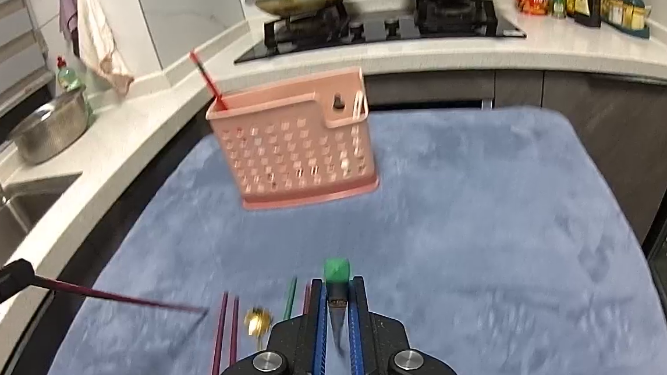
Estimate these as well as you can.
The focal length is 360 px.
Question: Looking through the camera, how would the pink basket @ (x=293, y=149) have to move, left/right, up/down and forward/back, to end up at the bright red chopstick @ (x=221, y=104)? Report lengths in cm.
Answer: 9.6 to the left, 6.3 up, 1.4 forward

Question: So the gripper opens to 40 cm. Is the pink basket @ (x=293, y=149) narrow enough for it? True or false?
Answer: True.

